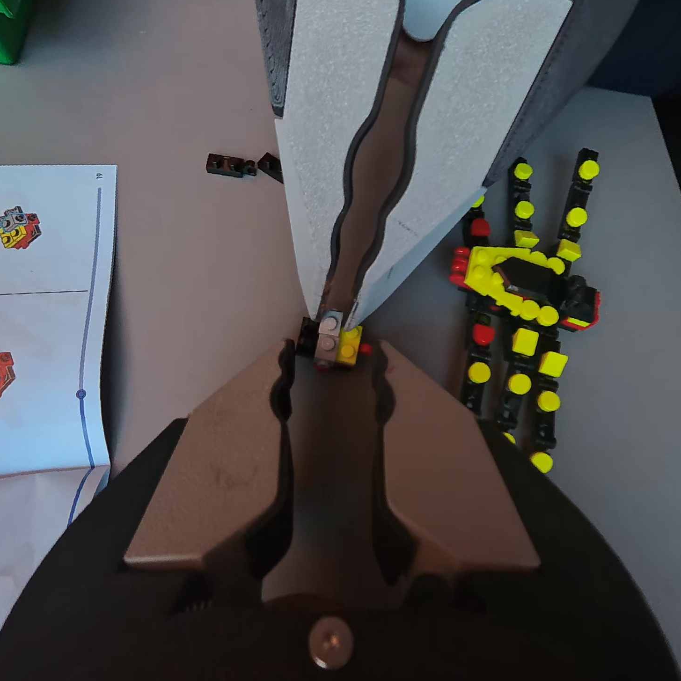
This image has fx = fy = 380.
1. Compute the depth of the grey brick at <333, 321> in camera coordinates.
144 millimeters.
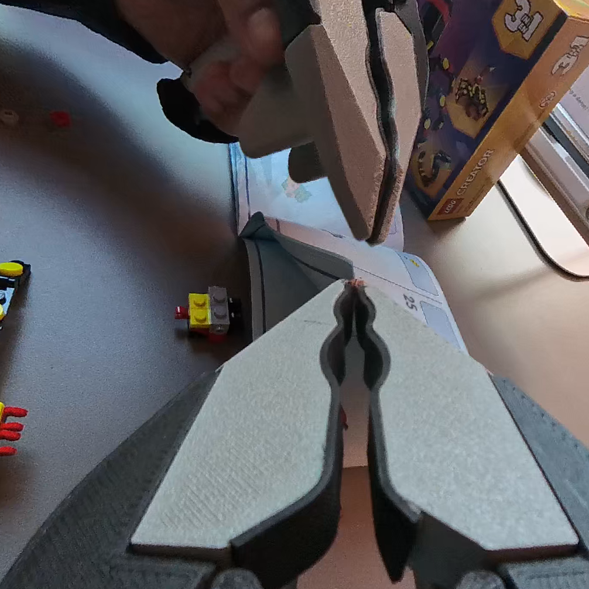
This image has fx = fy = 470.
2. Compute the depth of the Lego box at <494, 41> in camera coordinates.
252 millimeters.
